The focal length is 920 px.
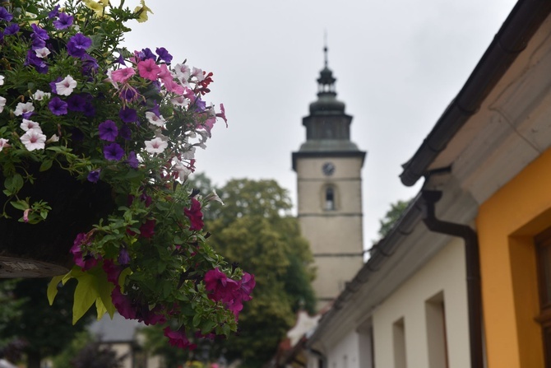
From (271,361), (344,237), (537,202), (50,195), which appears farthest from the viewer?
(344,237)

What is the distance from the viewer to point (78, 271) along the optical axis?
8.92 ft

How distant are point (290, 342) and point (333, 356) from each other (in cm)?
1314

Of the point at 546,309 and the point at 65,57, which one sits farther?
the point at 546,309

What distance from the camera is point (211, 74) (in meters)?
2.97

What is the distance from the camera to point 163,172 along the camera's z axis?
277cm

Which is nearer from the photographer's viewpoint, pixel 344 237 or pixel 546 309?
pixel 546 309

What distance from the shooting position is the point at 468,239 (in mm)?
5930

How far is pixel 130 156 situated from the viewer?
2.59m

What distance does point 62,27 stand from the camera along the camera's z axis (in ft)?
8.75

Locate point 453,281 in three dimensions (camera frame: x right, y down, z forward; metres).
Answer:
(1.29, 0.71, 6.68)

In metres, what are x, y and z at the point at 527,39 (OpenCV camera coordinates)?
(1.00, -0.58, 3.66)

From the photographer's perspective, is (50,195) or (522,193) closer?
(50,195)

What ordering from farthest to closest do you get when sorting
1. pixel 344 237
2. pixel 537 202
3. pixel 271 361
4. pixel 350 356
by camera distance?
pixel 344 237
pixel 271 361
pixel 350 356
pixel 537 202

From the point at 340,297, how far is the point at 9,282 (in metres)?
12.7

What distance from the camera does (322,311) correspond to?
25703 millimetres

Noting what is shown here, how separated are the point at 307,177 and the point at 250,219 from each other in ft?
77.3

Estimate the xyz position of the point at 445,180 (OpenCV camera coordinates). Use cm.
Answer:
(107, -2, 581)

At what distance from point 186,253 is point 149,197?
21cm

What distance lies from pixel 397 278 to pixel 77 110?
22.2ft

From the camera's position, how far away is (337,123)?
67.6 m

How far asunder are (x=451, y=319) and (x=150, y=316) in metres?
4.43

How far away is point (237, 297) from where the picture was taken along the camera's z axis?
2.82 meters
